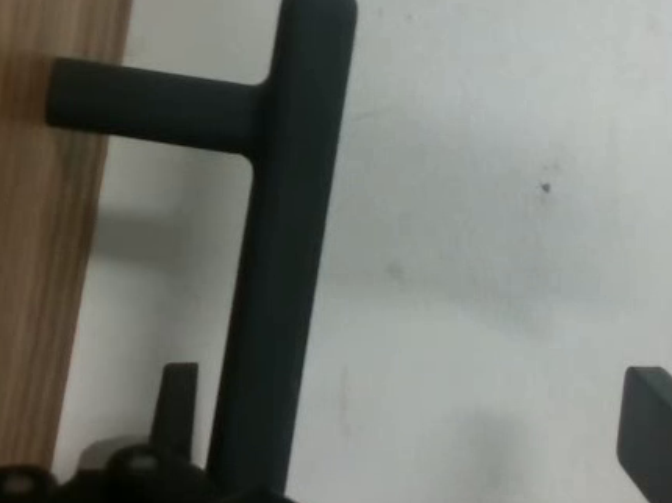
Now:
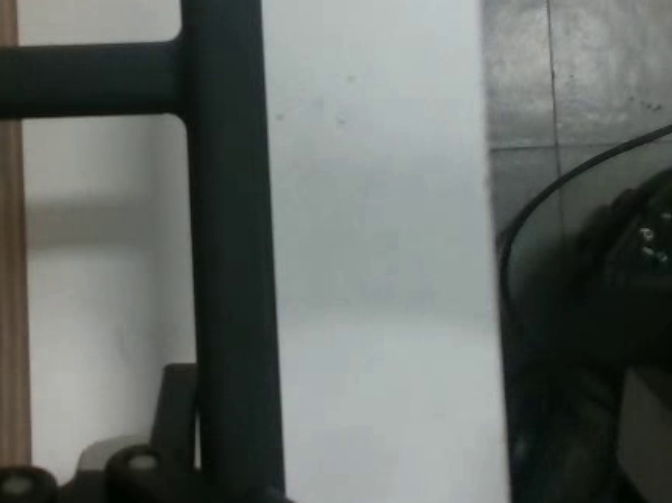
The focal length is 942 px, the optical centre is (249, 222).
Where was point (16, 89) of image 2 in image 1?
moved
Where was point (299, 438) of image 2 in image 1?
out of view
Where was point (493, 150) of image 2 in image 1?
out of view
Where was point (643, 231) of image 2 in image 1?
out of view
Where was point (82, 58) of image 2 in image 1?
moved
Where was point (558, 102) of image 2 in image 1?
out of view
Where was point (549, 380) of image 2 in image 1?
out of view
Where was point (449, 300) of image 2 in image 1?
out of view
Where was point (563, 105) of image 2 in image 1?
out of view
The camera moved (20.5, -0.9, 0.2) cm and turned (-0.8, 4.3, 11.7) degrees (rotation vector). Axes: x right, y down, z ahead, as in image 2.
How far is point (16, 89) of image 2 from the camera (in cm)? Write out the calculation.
In image 1: it moved, so can't triangulate
Depth: about 15.8 cm
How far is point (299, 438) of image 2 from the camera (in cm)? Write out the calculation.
In image 1: out of view, so can't triangulate
Depth: about 24.6 cm
